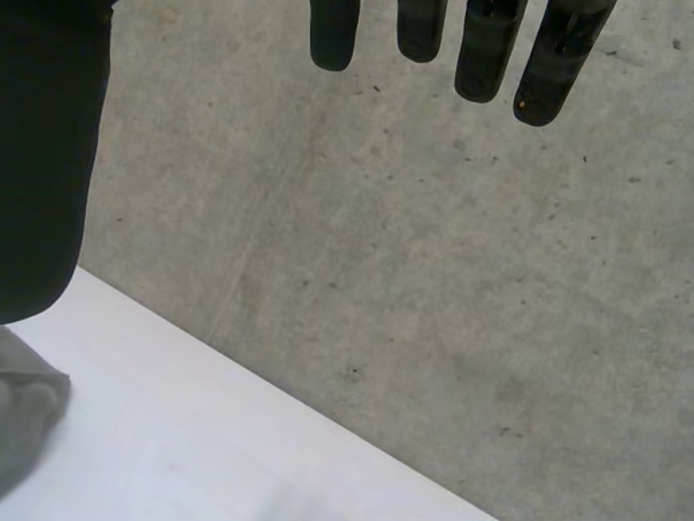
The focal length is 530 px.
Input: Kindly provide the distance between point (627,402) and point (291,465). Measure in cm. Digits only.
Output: 40
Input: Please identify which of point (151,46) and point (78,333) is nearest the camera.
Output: point (78,333)
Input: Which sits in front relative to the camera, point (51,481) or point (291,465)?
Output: point (51,481)
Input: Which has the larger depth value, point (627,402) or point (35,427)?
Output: point (627,402)
